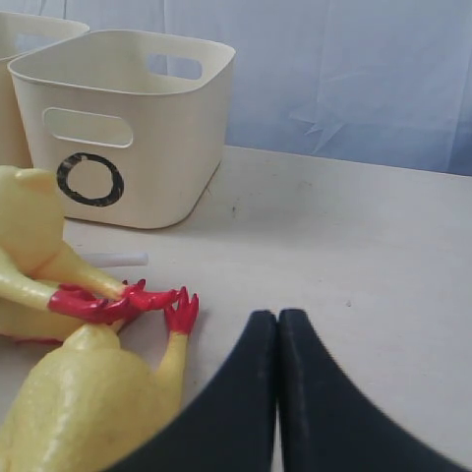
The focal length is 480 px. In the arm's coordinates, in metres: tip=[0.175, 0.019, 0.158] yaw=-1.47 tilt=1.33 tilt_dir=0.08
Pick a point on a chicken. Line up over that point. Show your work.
Chicken: at (92, 402)
Spot straight below the gripper: below the image
Offset right in the image ≈ -0.074 m
Offset up in the image ≈ 0.060 m
Image right, in the arm's axes = (cos(yaw), sin(yaw)) = (cos(-1.47), sin(-1.47)) = (0.101, -0.995)
Image up, in the arm's axes = (-sin(yaw), cos(yaw)) = (0.995, 0.101)
Move = offset right × image right + offset up × image up = -0.074 × (0.101, -0.995) + 0.060 × (0.995, 0.101) = (0.052, 0.080) m
Target = tip + move = (0.175, 0.019) + (0.052, 0.080) = (0.227, 0.099) m
Length of the move = √(0.052² + 0.080²) = 0.095 m
Lined up before the move (within 0.02 m)? 0.095 ≥ 0.02, so no
